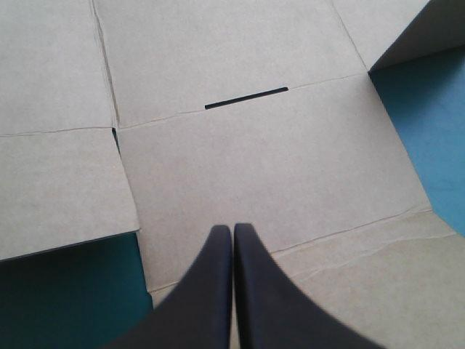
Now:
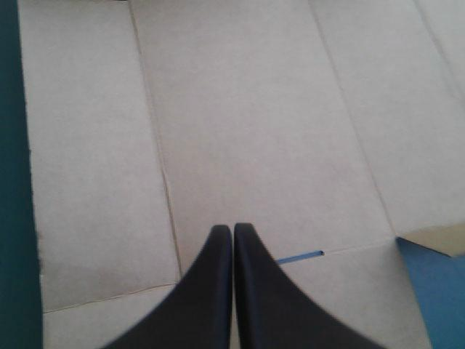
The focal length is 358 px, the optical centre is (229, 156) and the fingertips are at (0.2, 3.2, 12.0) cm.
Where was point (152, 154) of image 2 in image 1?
out of view
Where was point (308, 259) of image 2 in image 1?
[270, 95]
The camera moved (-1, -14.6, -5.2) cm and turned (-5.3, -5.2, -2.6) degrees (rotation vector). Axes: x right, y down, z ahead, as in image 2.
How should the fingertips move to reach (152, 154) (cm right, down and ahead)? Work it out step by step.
Same point in image 1: out of view, so can't triangulate
Estimated depth: about 30.8 cm
Right of the camera = (x - centre x) * depth / focal length = (152 - 229) * 30.8 / 358 = -6.6 cm
Down from the camera = (y - centre y) * depth / focal length = (154 - 156) * 30.8 / 358 = -0.2 cm
Offset = (right, down, depth) - fingertips = (-6.6, -0.2, 30.8) - (0.2, 3.2, 12.0) = (-6.8, -3.4, 18.8) cm
Would closing now pinch that exact spot? no
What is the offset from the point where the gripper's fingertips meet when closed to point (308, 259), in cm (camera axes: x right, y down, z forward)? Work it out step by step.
Same point in image 1: (270, 95)
Lens distortion: small
Corrected for the turn = (270, 95) rotated by (5.3, 5.2, 2.6) degrees = (308, 62)
Disparity in y = 62 - 259 = -197 px
Pixels from centre = 62 - 156 = -94 px
Depth = (focal length * move down - pixels from centre * move ahead) / disparity = (358 * (-14.6) - (-94) * (-5.2)) / (-197) = (-5226.8 - 488.8) / (-197) = -5715.6 / (-197) = 29.0 cm
Right of the camera = (x - centre x) * depth / focal length = (308 - 229) * 29.0 / 358 = 6.4 cm
Down from the camera = (y - centre y) * depth / focal length = (259 - 156) * 29.0 / 358 = 8.3 cm
Offset = (right, down, depth) - fingertips = (6.4, 8.3, 29.0) - (0.2, 3.2, 12.0) = (6.2, 5.1, 17.0) cm
Would closing now pinch that exact spot? no
